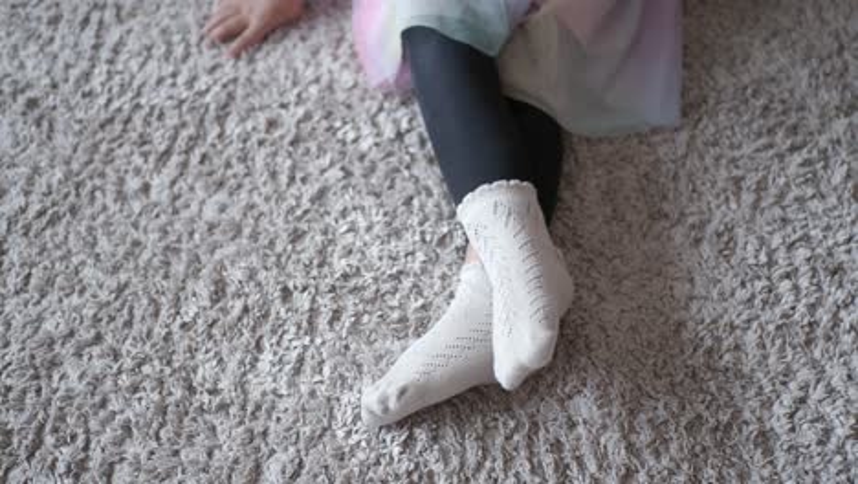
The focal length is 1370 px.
Using depth, how far is the white knit sock at (x=517, y=275) from the black legging at (x=481, y=120)? In feet, please. Digits only.

0.5

what is distance of the black legging to the camera
In feet, please. Digits only.

3.9

Estimate the true distance between point (x=618, y=169) and point (x=728, y=156). In feet, please. Digits only.

0.3

Estimate depth: point (x=618, y=169). In feet, please. Digits only.

4.2

What distance separates point (x=728, y=156) from the camera? In feet, please. Digits only.

4.2

Please compute the straight-line distance between point (x=114, y=90) and point (x=618, y=132). In feet, please. Digits only.

1.6

Camera distance of the white knit sock at (x=517, y=275)? In feet, please. Digits only.

3.7

